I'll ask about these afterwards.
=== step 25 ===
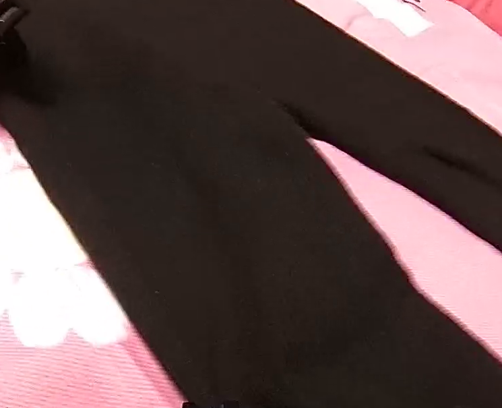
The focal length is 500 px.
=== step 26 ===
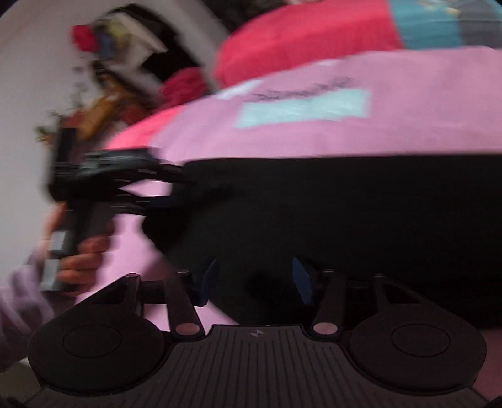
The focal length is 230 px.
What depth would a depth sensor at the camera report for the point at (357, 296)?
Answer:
Approximately 8cm.
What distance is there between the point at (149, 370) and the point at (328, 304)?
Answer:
It's about 6cm.
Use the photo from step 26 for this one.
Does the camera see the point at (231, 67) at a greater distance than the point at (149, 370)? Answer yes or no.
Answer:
Yes.
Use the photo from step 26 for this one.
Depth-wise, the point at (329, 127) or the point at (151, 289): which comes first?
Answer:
Should be the point at (151, 289).
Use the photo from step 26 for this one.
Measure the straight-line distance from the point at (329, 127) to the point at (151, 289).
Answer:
Best guess: 22cm.
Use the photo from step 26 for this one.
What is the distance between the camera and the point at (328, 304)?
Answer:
It's about 7cm away.
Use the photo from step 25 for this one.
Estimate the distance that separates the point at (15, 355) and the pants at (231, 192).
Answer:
Roughly 11cm in a straight line.
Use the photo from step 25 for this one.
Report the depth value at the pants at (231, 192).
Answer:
It's about 22cm away.
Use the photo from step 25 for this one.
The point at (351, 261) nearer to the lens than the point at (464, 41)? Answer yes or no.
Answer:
Yes.
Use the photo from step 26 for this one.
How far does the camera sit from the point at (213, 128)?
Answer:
Around 37cm.
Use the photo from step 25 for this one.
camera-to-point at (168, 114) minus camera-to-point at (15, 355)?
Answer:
That's about 10cm.
